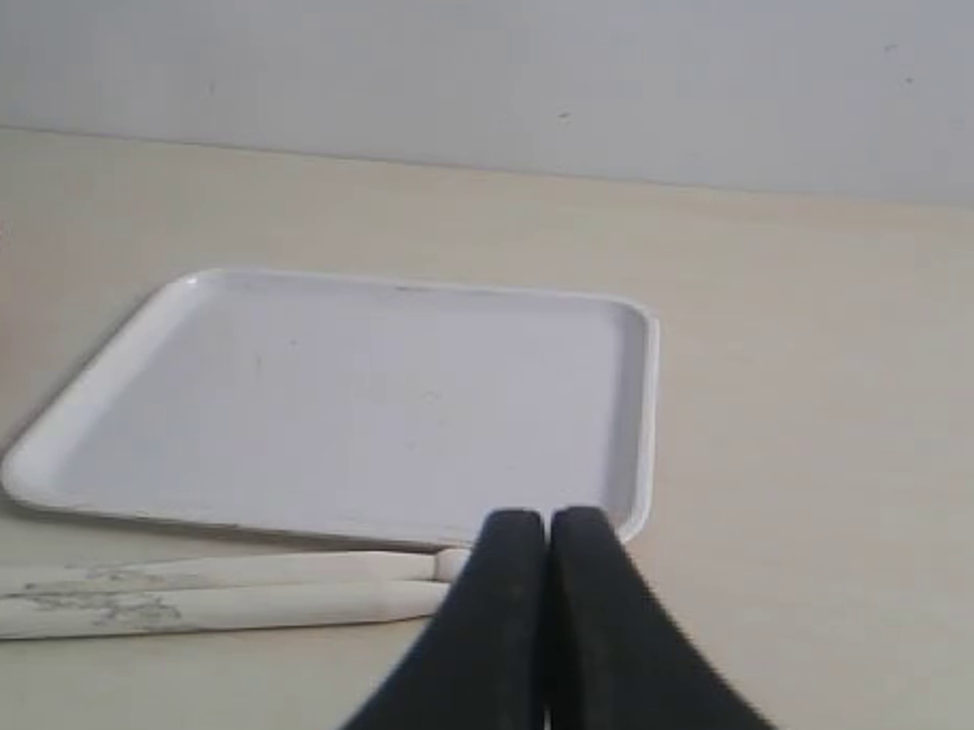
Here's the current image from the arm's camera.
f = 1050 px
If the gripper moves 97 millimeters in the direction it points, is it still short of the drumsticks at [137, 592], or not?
Yes.
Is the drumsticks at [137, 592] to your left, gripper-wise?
Yes.
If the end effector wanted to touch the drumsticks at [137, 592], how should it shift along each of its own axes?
Left 142 millimeters / down 157 millimeters / forward 217 millimeters.
